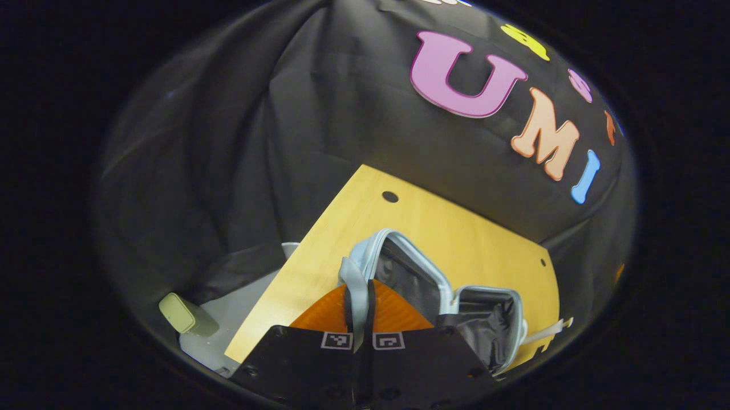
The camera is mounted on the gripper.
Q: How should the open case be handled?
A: Gently, gripping its fabric edge or strap
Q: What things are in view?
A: Open case, wooden table, colourful letters, black cloth, gripper
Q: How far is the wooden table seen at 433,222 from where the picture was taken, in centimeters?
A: approximately 52.4 centimetres
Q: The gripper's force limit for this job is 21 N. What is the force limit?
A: 21 N
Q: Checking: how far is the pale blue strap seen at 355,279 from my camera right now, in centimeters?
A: approximately 12.5 centimetres
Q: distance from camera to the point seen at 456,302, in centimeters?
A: approximately 27.1 centimetres
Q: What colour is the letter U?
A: The letter U is purplish pink.
